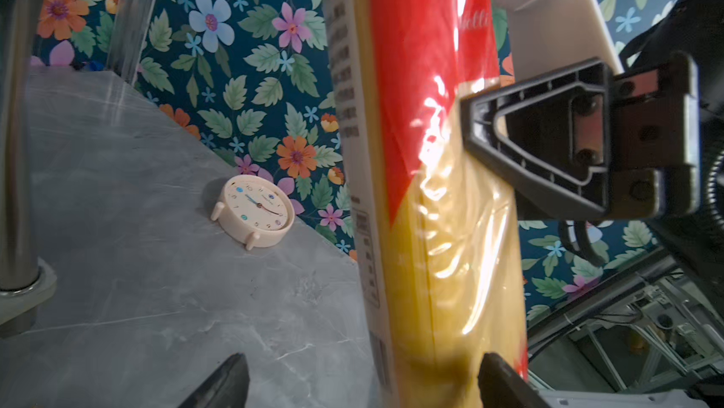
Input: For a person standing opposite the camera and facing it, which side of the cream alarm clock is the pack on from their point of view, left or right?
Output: Left.
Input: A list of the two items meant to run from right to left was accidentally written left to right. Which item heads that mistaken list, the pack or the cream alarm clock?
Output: The cream alarm clock.
